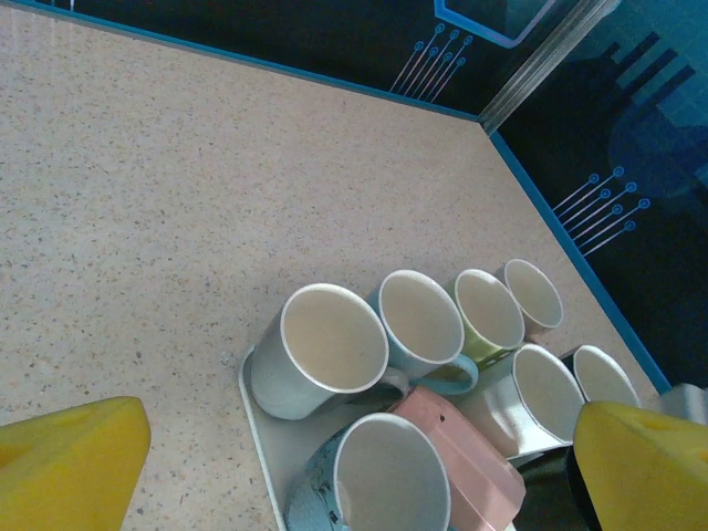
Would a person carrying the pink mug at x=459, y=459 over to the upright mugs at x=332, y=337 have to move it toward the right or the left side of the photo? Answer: Left
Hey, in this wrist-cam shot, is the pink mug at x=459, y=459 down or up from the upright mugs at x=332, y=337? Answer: Down
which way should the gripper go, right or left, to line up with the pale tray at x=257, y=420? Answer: Left
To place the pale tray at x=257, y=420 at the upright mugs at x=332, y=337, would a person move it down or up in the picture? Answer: Up
